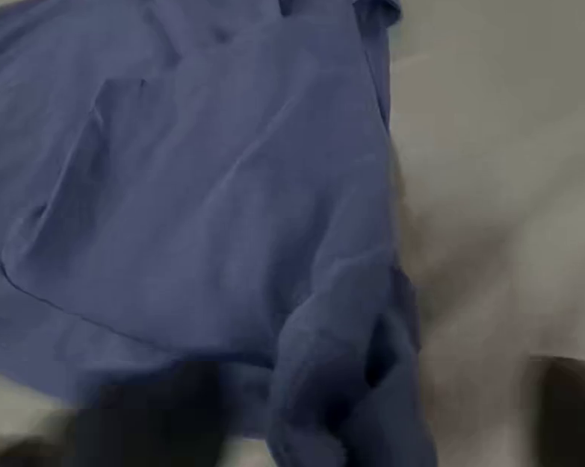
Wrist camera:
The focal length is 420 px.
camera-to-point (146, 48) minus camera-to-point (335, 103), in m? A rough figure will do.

0.06 metres

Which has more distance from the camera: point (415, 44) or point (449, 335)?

Point (415, 44)

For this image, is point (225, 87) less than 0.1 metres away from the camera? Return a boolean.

False

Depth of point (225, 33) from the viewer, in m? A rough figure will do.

0.26 metres

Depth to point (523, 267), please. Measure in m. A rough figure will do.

0.14 metres

